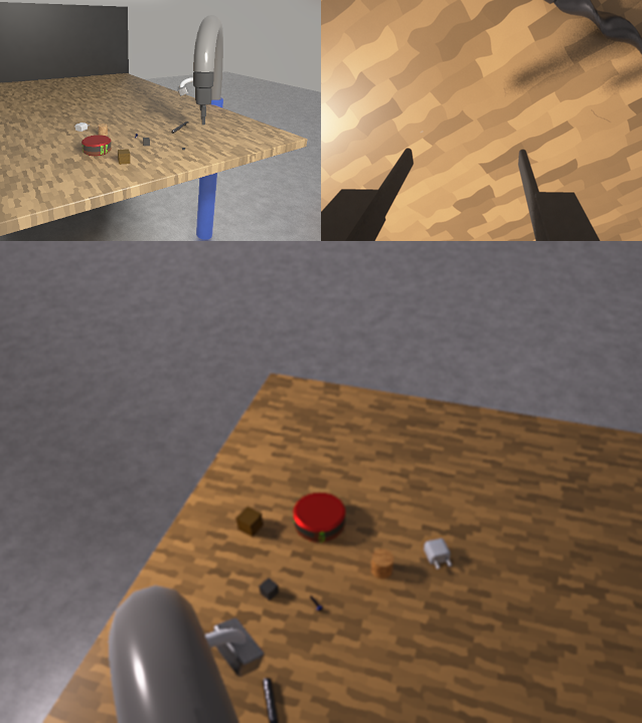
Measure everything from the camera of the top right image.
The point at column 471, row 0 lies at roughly 12 cm from the camera.
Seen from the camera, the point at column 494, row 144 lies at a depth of 16 cm.
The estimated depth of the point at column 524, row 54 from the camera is 13 cm.
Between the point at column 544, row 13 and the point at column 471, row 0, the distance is 4 cm.
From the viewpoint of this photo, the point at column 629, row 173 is 17 cm away.
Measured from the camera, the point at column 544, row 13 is 12 cm away.
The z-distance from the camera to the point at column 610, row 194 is 18 cm.
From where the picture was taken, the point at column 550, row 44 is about 13 cm away.
